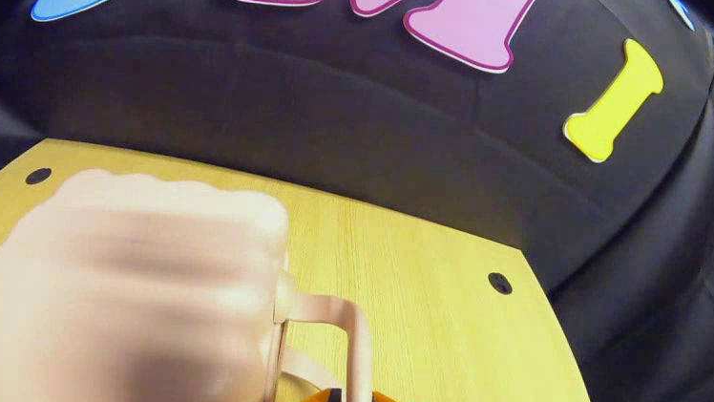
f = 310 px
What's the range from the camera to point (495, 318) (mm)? 429 mm
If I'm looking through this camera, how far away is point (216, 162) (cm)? 50.0 cm
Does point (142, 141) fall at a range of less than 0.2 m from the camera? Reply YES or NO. NO
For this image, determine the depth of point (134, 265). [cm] 12.7 cm
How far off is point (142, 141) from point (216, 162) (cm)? 15.5 cm
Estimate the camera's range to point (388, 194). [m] 0.542 m
